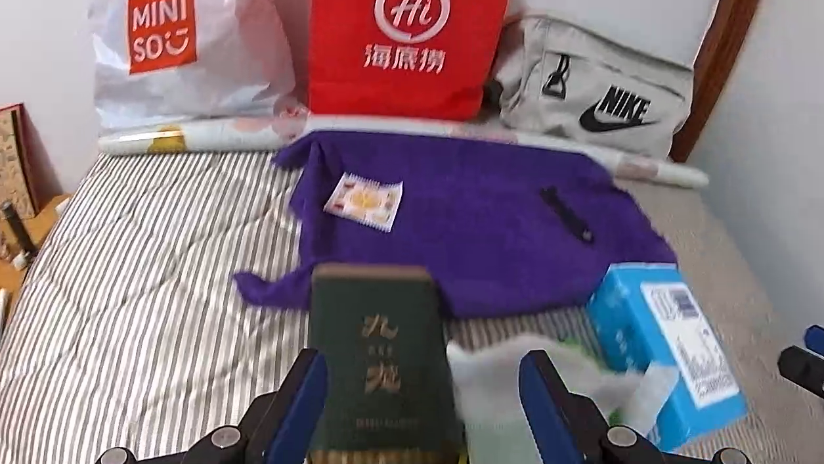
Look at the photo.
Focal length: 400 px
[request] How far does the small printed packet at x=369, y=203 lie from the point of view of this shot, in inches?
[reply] about 14.7 inches
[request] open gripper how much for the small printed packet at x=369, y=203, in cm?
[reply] about 6.3 centimeters
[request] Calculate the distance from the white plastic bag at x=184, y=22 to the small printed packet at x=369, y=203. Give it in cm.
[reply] about 27.0 centimeters
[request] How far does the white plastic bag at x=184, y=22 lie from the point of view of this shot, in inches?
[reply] about 11.6 inches
